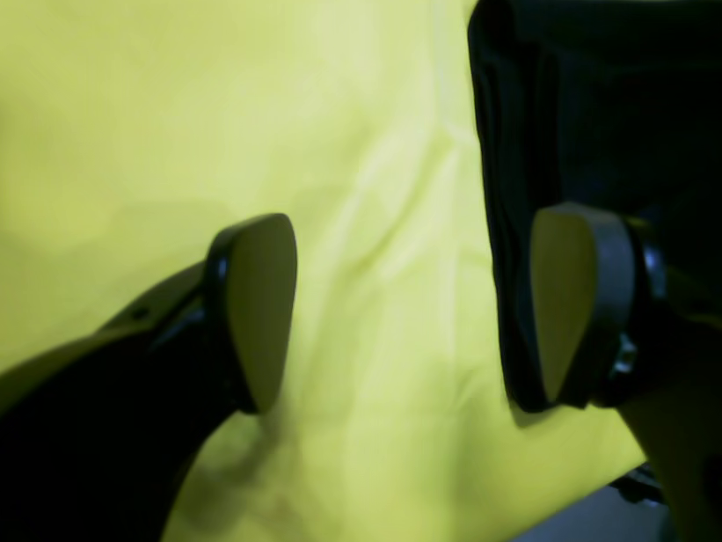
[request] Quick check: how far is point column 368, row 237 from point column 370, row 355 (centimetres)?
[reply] The distance of point column 368, row 237 from point column 370, row 355 is about 4.5 cm.
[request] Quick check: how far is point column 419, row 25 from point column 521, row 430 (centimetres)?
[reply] The distance of point column 419, row 25 from point column 521, row 430 is about 18.6 cm.
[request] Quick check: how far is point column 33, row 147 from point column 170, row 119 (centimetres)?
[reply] The distance of point column 33, row 147 from point column 170, row 119 is about 3.6 cm.
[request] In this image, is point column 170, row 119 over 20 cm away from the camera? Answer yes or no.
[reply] no
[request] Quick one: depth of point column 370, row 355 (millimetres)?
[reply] The z-distance from the camera to point column 370, row 355 is 184 mm.
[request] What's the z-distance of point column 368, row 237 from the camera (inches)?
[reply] Point column 368, row 237 lies at roughly 7.3 in from the camera.
